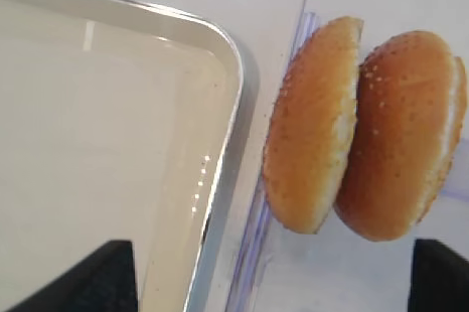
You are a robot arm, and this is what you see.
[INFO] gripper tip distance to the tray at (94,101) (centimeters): 18.6
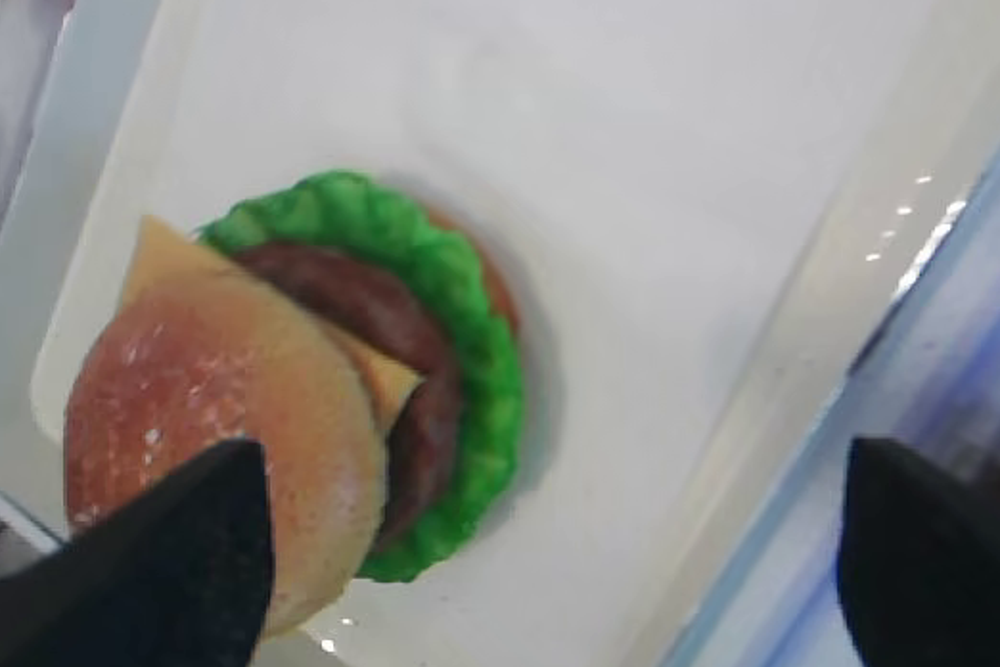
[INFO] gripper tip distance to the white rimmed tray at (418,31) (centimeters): 18.8
